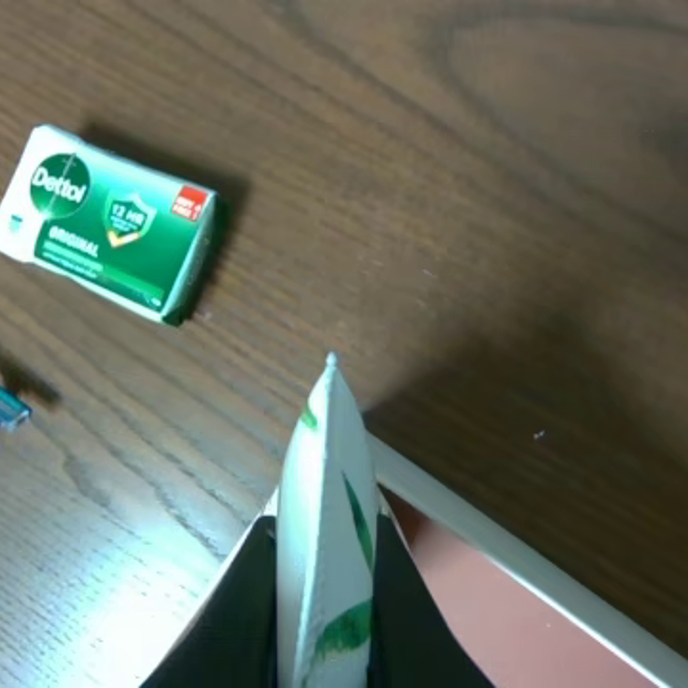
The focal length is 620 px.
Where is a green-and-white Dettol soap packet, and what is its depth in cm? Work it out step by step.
Position in the image: (106, 220)
Edge pixels: (9, 185), (202, 263)
Size in the image = sqrt((202 - 9)^2 + (263 - 185)^2) = 208 px
Physical size ≈ 8.8 cm
Depth = focal length * physical size / size in the image = 620 * 8.8 / 208 = 26.2 cm
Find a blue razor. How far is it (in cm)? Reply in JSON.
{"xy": [4, 411], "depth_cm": 25.9}
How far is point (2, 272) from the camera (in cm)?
28.2
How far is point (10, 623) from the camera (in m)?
0.27
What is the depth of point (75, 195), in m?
0.25
